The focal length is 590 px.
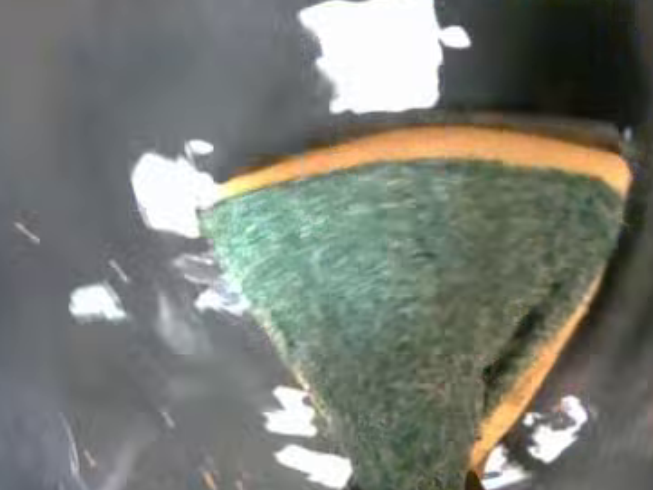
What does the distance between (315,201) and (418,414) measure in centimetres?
3.3

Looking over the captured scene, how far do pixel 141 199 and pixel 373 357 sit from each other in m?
0.051

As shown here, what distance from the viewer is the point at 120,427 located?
127 mm

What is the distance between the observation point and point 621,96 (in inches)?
3.10

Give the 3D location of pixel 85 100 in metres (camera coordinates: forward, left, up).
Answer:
(0.102, 0.038, 0.023)

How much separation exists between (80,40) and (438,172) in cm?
6.0

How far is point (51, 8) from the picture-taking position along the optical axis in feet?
0.320

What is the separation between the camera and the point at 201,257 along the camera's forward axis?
106 millimetres

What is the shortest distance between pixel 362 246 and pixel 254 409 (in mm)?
50

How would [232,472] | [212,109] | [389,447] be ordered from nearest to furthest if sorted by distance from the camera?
[389,447], [212,109], [232,472]

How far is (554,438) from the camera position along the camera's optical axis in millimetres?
97

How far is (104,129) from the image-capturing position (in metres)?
0.103

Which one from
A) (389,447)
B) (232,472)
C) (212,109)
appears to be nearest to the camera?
(389,447)

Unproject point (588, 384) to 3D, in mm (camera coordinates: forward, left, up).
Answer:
(92, -44, -23)

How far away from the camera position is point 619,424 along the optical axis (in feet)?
0.307

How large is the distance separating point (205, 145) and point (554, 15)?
56 mm

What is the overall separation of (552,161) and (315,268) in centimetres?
3.6

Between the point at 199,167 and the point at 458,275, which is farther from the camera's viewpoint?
the point at 199,167

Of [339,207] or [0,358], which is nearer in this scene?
[339,207]

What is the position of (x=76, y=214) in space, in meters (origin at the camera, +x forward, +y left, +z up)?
(0.110, 0.043, 0.005)

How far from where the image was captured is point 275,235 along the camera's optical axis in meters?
0.088

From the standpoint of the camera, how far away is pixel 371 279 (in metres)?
0.080
